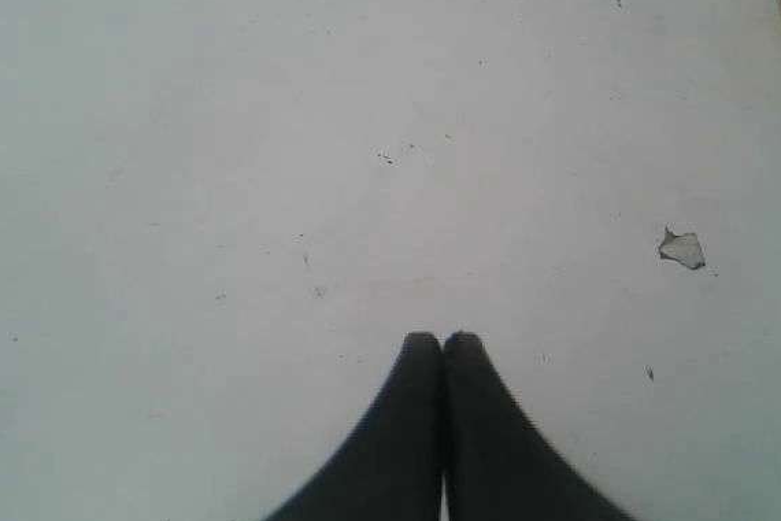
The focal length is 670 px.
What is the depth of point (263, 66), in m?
0.341
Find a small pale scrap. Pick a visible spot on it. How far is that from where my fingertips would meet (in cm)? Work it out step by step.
Where the fingertips would meet: at (441, 382), depth ≈ 12.0 cm
Small pale scrap: at (676, 247), depth ≈ 29.8 cm
Forward = object depth - fingertip depth = 29.8 - 12.0 = 17.8 cm
Right of the fingertips ≈ 10.6 cm
Down from the fingertips ≈ -1.2 cm
Distance = sqrt(forward^2 + right^2 + down^2) = sqrt(17.8^2 + 10.6^2 + (-1.2)^2) = 20.8 cm
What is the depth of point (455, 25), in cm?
38.9
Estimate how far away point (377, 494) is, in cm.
7.0
